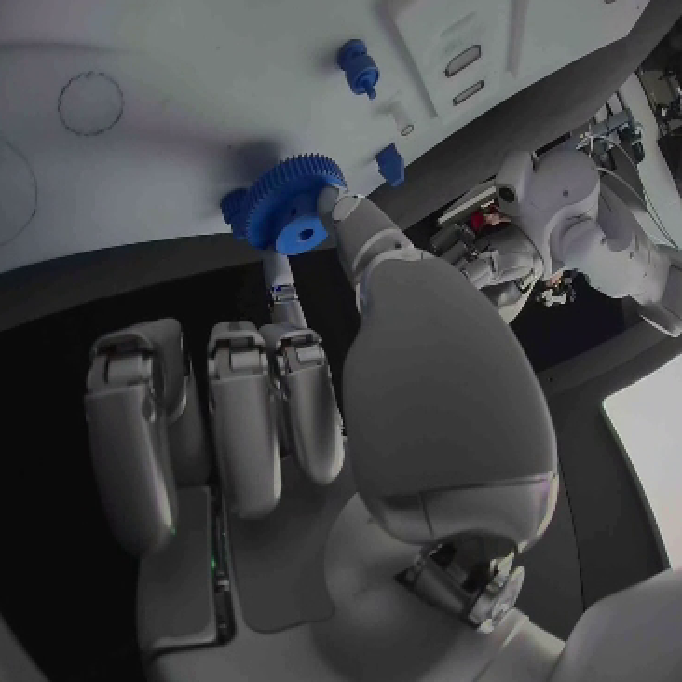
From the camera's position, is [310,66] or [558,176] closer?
[310,66]

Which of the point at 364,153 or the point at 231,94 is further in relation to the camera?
the point at 364,153

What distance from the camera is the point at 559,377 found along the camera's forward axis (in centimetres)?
247.6

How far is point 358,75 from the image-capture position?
7.8 centimetres

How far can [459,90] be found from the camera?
0.12 m

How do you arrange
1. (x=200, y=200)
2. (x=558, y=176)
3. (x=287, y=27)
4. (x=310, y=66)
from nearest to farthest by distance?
1. (x=287, y=27)
2. (x=310, y=66)
3. (x=200, y=200)
4. (x=558, y=176)

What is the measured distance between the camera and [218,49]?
0.181 feet

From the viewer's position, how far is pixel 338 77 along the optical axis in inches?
3.62

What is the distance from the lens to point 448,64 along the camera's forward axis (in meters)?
0.09

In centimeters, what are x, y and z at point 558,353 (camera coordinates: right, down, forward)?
(290.6, 23.5, 264.9)

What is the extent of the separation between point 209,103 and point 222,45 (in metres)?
0.02

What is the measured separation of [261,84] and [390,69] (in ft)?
0.23

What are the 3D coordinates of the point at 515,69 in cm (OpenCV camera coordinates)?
(12.5, -14.9, 10.7)

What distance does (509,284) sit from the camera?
22.2 centimetres

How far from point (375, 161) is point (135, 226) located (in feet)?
0.63

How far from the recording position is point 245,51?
0.06 meters

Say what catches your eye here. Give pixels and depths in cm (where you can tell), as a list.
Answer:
- gear [289, 204]
- small blue peg [358, 64]: 7.7 cm
- board [189, 19]
